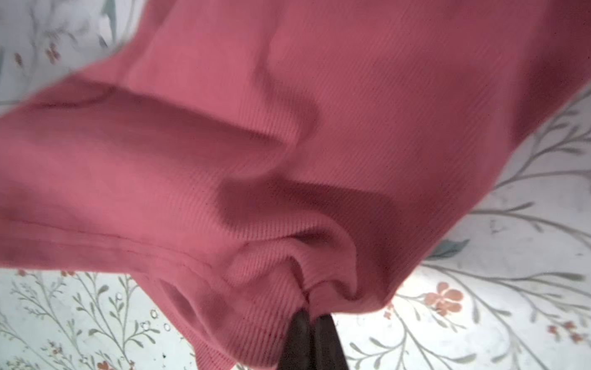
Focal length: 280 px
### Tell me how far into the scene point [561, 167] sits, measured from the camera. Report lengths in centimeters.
10.3

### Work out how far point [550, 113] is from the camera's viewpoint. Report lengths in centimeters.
9.7

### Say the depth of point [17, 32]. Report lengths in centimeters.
19.4

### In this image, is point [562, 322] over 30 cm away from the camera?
Nope.

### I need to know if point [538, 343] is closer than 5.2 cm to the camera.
Nope.

